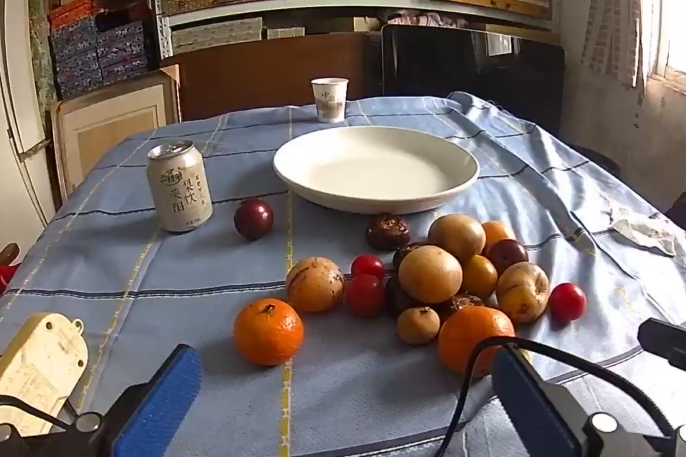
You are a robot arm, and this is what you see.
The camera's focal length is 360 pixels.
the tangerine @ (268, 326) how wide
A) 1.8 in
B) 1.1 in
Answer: A)
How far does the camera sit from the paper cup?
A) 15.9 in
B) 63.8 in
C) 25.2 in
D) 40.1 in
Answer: C)
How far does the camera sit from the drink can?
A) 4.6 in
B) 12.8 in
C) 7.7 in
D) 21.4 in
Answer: B)
